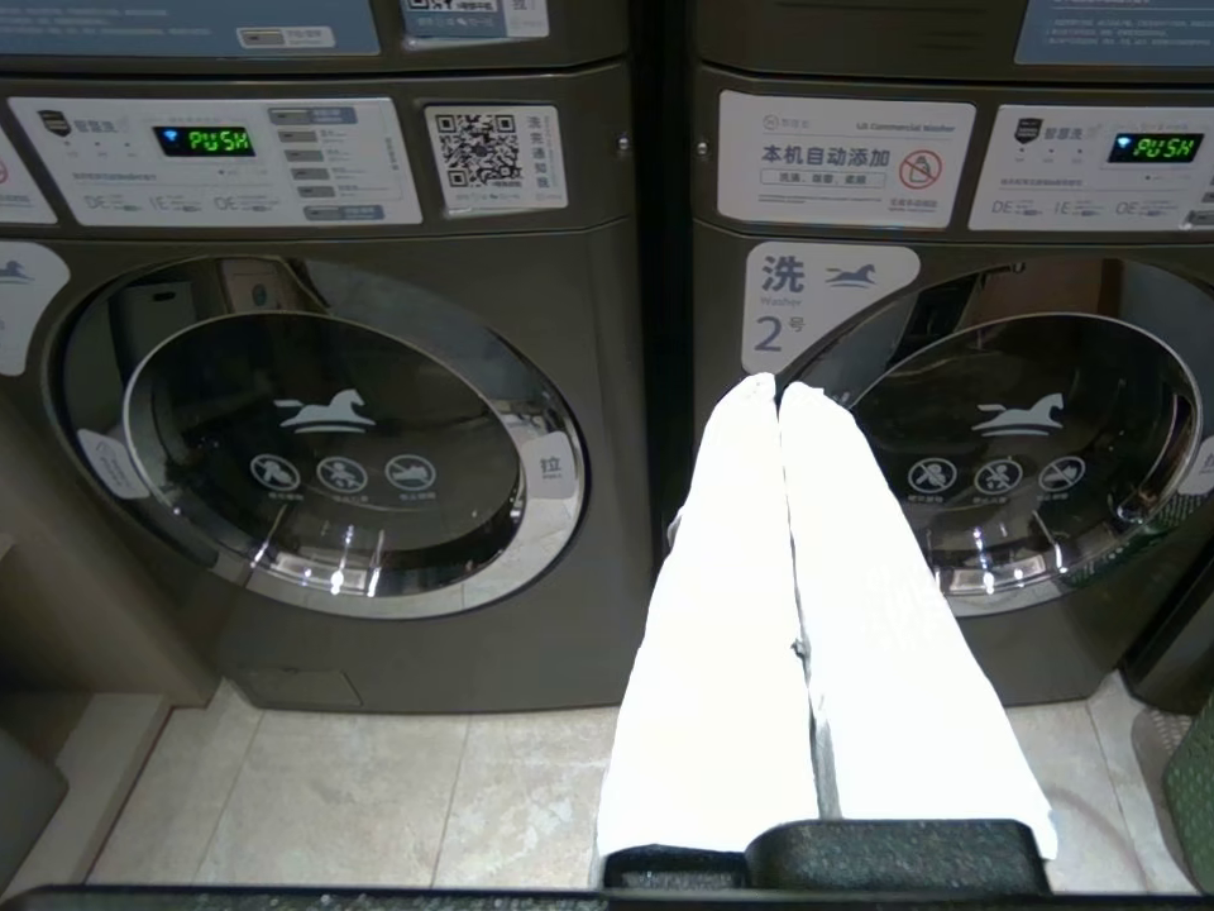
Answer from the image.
Input: What's the depth to the QR sticker at pixel [495, 143]?
Output: 65.3 cm
Input: I'm curious how wide the QR sticker at pixel [495, 143] is.
Output: 9.8 cm
